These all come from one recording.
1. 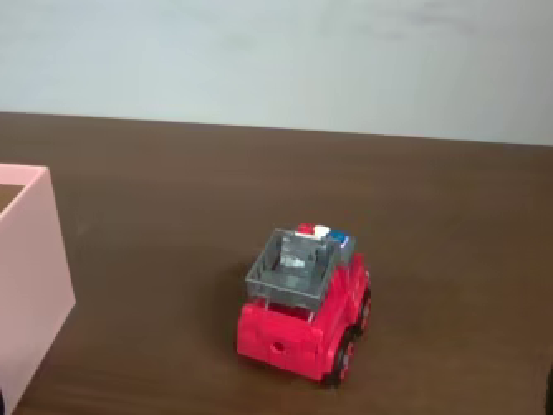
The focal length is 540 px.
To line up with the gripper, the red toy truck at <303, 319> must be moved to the left in this image.
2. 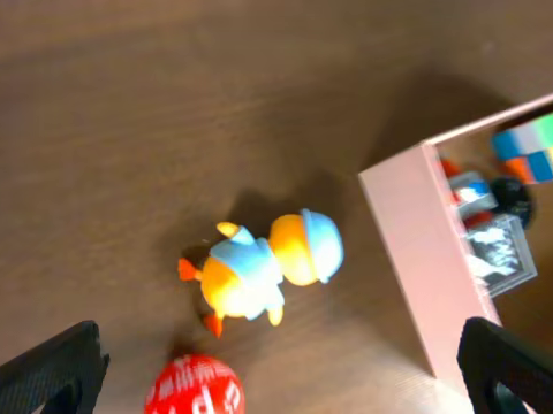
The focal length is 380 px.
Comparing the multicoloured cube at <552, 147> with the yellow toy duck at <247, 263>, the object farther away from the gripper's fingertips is the multicoloured cube.
